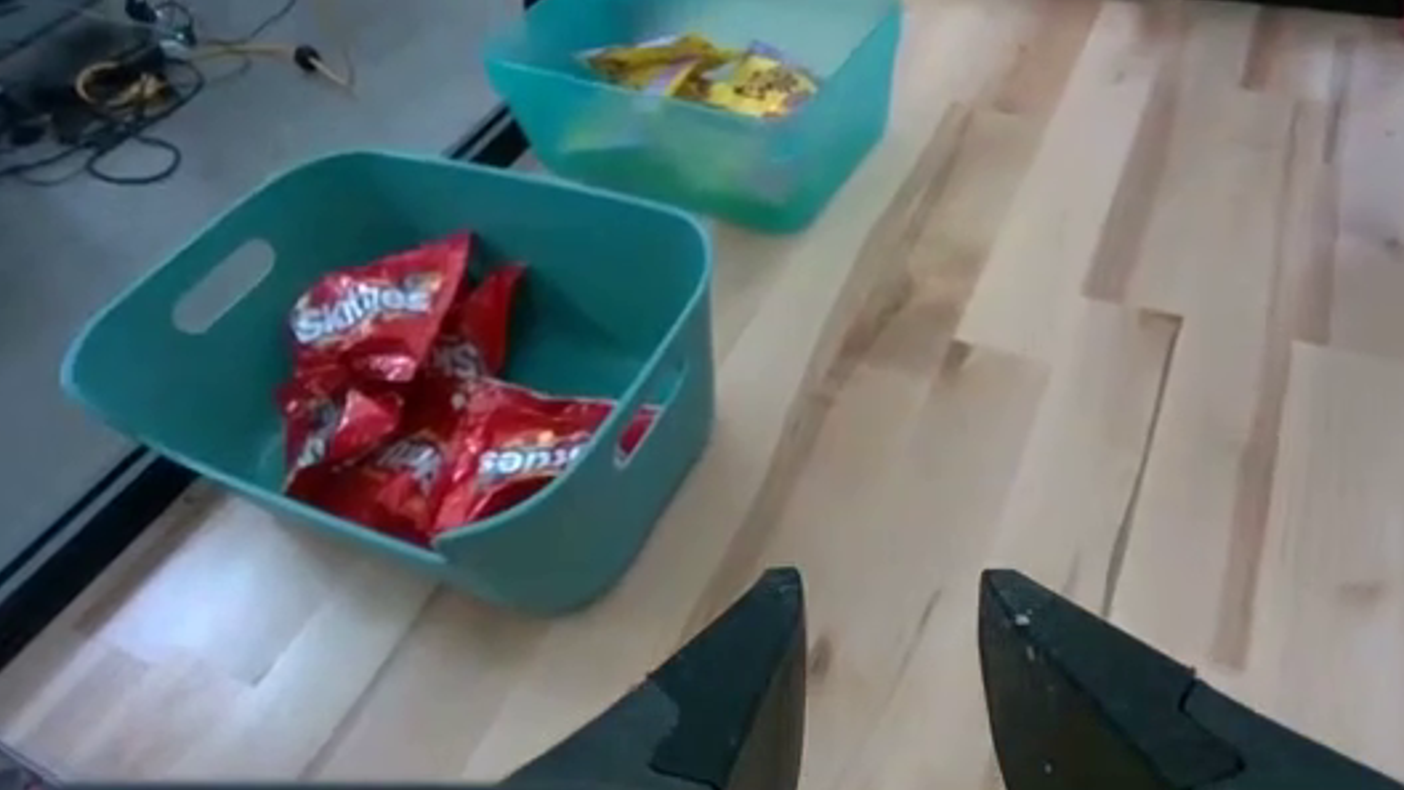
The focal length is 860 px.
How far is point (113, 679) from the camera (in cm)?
30.3
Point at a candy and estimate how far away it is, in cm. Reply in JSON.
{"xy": [368, 315], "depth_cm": 33.4}
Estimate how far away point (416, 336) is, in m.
0.33
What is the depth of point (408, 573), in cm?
31.9
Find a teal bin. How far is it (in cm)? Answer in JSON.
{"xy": [610, 336], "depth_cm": 36.4}
